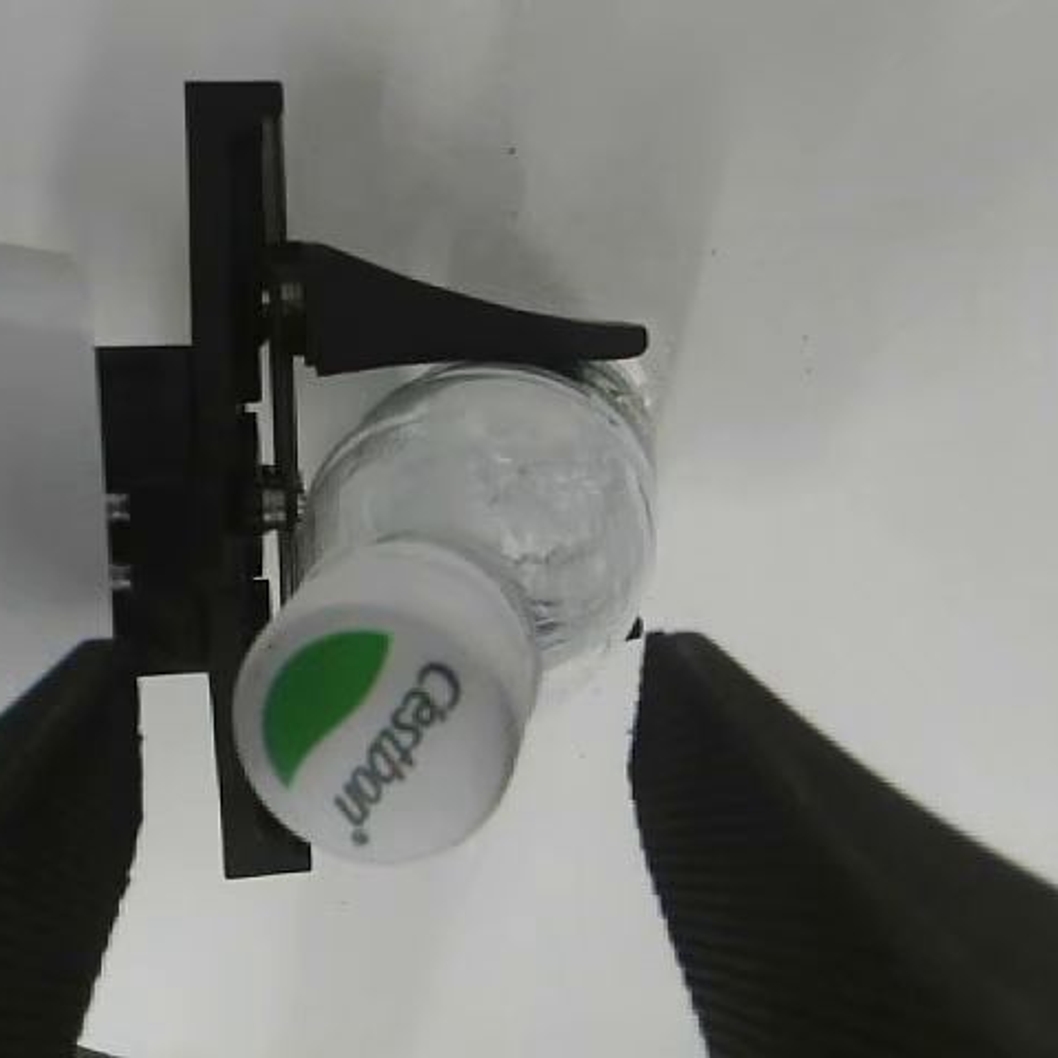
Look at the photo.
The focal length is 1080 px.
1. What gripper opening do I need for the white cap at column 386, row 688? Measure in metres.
Around 0.032 metres across.
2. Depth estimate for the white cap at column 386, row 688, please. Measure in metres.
The white cap at column 386, row 688 sits about 0.118 metres away.
